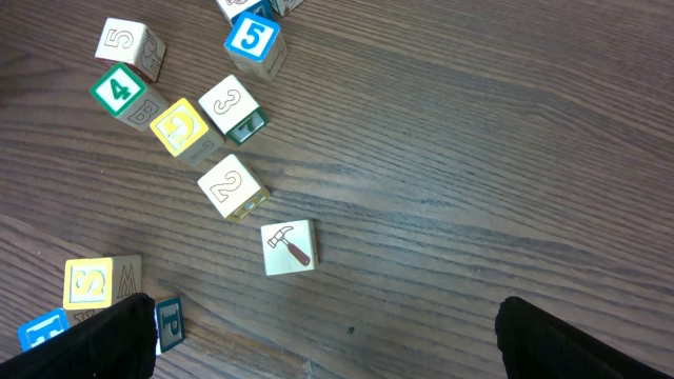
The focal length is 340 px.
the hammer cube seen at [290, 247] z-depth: 207 millimeters
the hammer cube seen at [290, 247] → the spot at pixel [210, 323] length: 84 millimeters
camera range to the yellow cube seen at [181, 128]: 222 millimeters
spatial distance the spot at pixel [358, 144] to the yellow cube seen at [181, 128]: 120 millimeters
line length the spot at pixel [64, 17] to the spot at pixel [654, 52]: 453 millimeters
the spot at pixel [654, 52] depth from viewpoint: 248 millimeters
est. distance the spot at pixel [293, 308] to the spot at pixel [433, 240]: 106 millimeters
